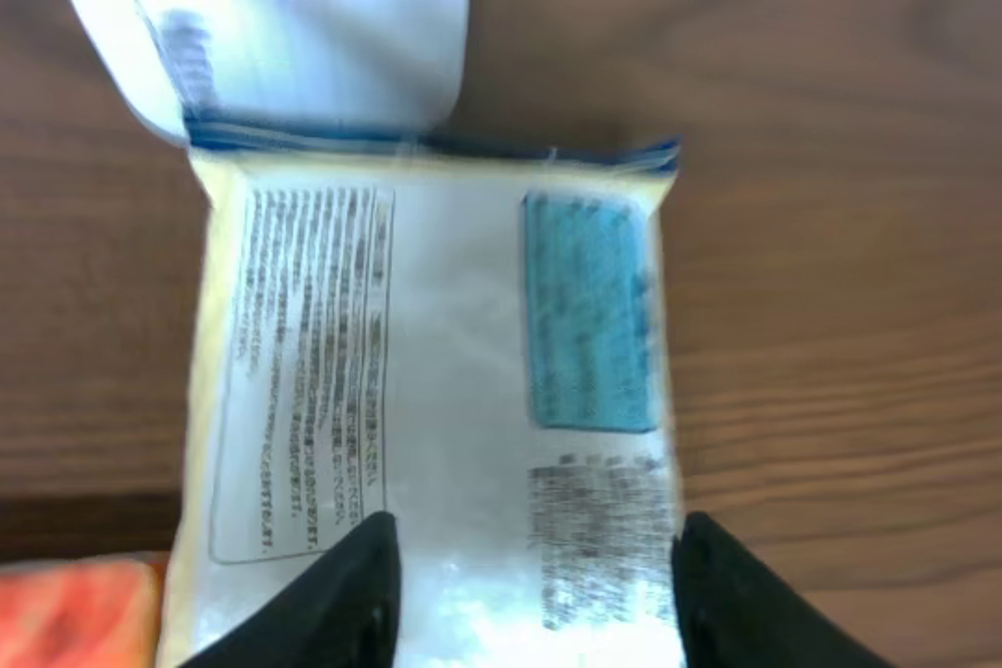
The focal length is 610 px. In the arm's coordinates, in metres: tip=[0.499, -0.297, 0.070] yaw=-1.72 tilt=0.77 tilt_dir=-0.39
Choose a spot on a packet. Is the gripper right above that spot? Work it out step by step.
Packet: pixel (435, 353)
Where the gripper would land: (489, 538)
Offset right in the image ≈ -0.014 m
Offset up in the image ≈ 0.039 m
Image right, in the arm's axes = (cos(yaw), sin(yaw)) = (cos(-1.72), sin(-1.72)) = (-0.149, -0.989)
Image up, in the arm's axes = (-sin(yaw), cos(yaw)) = (0.989, -0.149)
Move = offset right × image right + offset up × image up = -0.014 × (-0.149, -0.989) + 0.039 × (0.989, -0.149) = (0.041, 0.008) m
Goal = tip + move = (0.499, -0.297) + (0.041, 0.008) = (0.540, -0.289) m
Distance to move = √(0.041² + 0.008²) = 0.042 m
Lined up (within 0.02 m)? 0.042 ≥ 0.02, so no
